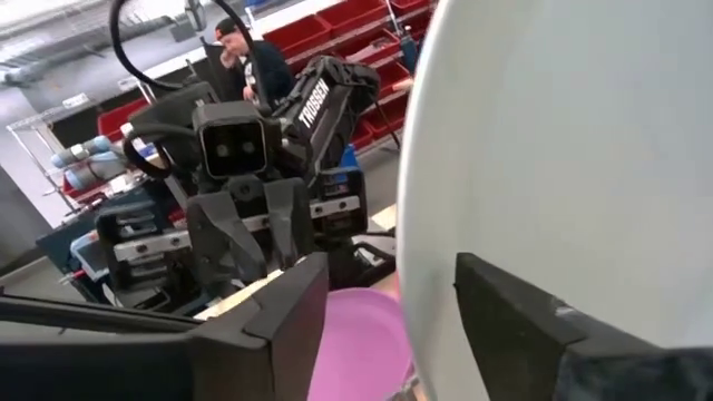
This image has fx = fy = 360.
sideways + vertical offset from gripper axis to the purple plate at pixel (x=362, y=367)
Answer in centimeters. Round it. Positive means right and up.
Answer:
-1, -19
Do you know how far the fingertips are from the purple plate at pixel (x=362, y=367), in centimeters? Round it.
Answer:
24
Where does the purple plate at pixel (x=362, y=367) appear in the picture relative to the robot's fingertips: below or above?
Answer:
below
